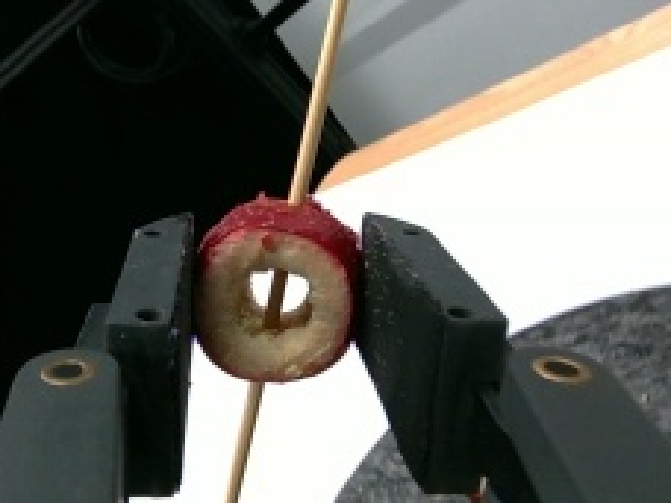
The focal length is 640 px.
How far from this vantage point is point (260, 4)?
5.793 feet

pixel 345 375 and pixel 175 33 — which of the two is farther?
pixel 175 33

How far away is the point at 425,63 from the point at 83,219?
0.991m

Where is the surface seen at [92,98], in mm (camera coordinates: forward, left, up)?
(1414, 566, 359)

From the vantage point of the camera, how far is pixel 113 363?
7.0cm

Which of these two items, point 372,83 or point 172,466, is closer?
point 172,466

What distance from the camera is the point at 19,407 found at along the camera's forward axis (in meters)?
0.061

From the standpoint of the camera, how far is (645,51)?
15.68 inches

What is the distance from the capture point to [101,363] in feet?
0.228

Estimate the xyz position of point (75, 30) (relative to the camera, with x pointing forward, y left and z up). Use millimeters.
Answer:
(1405, 609, 520)

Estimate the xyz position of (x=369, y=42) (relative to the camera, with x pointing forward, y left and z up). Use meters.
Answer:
(1.781, -0.087, 0.576)

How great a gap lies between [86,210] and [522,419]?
4.642 ft

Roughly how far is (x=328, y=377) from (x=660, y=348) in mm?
184

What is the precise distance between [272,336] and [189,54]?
1610 mm

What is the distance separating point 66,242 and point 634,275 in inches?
49.54

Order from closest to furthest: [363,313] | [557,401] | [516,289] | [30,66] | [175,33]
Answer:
[557,401]
[363,313]
[516,289]
[30,66]
[175,33]

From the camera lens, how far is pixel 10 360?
1191 millimetres

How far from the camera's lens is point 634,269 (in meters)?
0.266

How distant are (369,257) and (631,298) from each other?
0.146 m

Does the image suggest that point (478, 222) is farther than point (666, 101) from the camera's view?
Yes

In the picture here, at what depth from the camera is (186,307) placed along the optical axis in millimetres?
93

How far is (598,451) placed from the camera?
0.205 feet

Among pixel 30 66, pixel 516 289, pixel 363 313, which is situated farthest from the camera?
pixel 30 66
